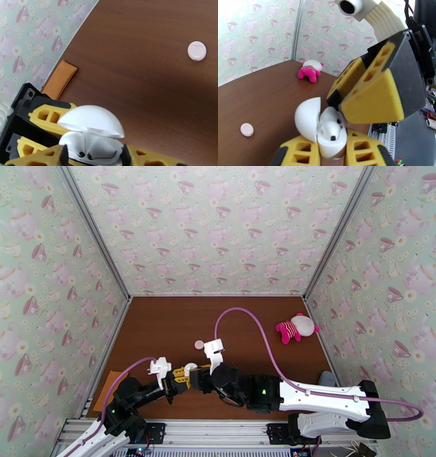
From the camera's point of view, which is nearer: the open case at column 91, row 123 or the spot at pixel column 150, row 148? Format: JSON
Answer: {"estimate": "open case at column 91, row 123"}
How much is the distance from the seated earbuds at column 95, row 149 to the open case at column 91, row 123 (m)? Format: JSON
Answer: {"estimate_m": 0.017}
From this vantage point, how far off is the seated earbuds at column 95, row 149 (m)? Format: JSON
Answer: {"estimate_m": 0.096}
Give me the depth of the spot at pixel column 207, row 1. I need it in m. Format: JSON
Answer: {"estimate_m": 0.376}
distance from camera to the spot at pixel column 158, row 108 (m)? Format: JSON
Answer: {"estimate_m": 0.342}
Tell me if the spot at pixel column 126, row 151 is farther away than the spot at pixel column 52, row 13. Format: JSON
Answer: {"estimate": false}
